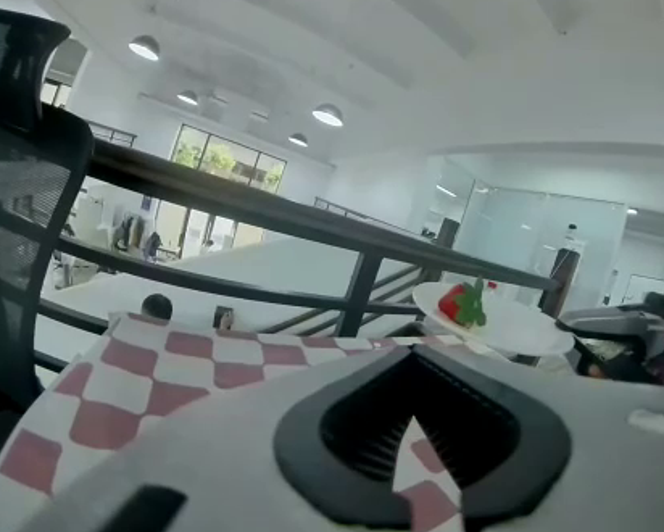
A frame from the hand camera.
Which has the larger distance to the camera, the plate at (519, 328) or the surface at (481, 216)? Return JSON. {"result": "surface at (481, 216)"}
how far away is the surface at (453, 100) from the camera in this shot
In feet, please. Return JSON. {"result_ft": 8.7}
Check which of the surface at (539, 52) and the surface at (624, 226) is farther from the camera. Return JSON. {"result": "surface at (624, 226)"}
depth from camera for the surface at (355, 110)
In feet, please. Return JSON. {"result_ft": 15.6}
